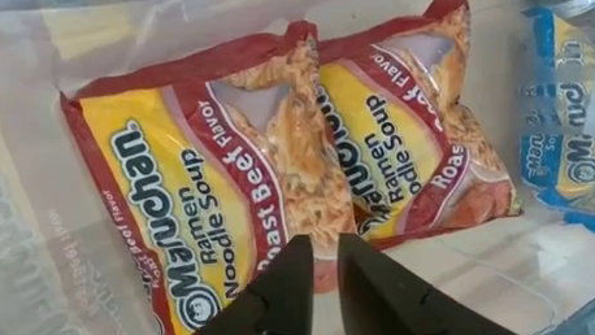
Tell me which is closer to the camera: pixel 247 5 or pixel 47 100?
pixel 47 100

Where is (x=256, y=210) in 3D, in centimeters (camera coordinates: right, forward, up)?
(-1.7, 17.5, -1.8)

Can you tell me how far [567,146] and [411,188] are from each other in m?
0.137

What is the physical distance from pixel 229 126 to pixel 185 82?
0.028 meters

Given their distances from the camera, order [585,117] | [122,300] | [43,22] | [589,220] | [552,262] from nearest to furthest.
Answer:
[43,22]
[122,300]
[585,117]
[589,220]
[552,262]

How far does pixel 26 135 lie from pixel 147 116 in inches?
2.41

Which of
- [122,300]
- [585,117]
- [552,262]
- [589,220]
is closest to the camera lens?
[122,300]

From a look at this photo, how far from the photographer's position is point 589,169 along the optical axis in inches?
10.70

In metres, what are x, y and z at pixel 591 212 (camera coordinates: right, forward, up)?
(0.206, 0.294, -0.031)

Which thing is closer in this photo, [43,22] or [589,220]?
[43,22]

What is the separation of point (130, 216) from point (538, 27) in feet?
0.887

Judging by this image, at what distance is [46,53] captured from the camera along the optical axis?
7.28 inches

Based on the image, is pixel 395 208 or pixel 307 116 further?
pixel 395 208

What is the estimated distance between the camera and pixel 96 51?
19.3 cm

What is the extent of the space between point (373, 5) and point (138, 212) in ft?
0.577

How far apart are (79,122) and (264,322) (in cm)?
14.6

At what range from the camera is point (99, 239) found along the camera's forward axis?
204mm

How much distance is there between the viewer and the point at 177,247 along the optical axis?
7.19 inches

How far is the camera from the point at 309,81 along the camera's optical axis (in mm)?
189

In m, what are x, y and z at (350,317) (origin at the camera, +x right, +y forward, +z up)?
(0.011, 0.090, -0.032)

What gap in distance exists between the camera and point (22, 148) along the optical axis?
186mm

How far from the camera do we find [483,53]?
0.292m

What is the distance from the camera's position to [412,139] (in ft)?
0.678
